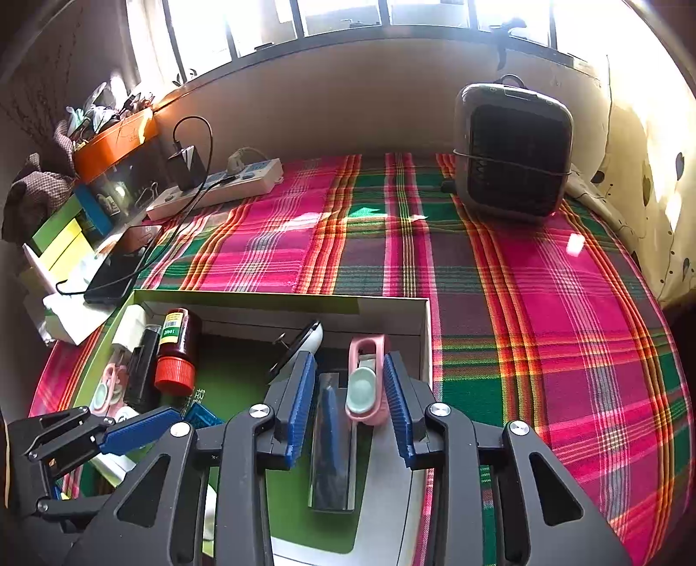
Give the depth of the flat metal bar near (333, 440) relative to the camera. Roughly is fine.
around 12 centimeters
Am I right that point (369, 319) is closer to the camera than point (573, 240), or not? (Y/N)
Y
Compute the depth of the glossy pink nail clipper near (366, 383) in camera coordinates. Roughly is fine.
around 12 centimeters
